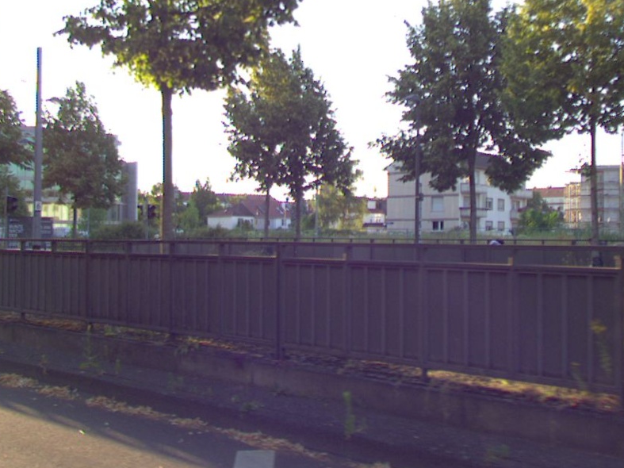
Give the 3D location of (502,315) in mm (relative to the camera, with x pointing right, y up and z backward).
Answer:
(1244, -514, -5194)

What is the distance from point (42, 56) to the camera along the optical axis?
32056mm

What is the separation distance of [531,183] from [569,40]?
15.4 m

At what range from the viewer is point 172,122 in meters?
8.39

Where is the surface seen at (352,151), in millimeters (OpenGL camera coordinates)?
(1937, 3844, -37883)

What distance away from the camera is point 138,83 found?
31.5 feet

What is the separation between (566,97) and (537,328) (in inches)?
486

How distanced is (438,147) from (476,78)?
9.71ft

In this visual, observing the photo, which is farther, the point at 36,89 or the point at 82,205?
the point at 82,205

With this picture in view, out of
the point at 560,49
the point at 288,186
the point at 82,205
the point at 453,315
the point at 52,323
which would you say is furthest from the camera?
the point at 82,205

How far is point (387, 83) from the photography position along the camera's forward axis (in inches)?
1138

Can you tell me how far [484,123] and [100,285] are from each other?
25134 millimetres

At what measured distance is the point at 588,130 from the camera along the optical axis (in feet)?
54.2

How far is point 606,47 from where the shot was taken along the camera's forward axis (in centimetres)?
1533

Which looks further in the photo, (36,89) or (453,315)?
(36,89)

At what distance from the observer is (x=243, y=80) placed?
7.80 m

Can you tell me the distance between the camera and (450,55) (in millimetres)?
28874

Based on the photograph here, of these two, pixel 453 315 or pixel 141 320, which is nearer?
pixel 453 315

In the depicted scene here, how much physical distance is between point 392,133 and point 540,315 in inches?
1129

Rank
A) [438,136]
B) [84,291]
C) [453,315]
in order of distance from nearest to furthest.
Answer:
[453,315] → [84,291] → [438,136]

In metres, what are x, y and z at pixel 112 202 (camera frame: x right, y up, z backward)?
(-13.44, 2.07, -53.41)

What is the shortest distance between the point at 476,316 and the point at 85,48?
6.24 m

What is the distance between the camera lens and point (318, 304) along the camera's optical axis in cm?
626
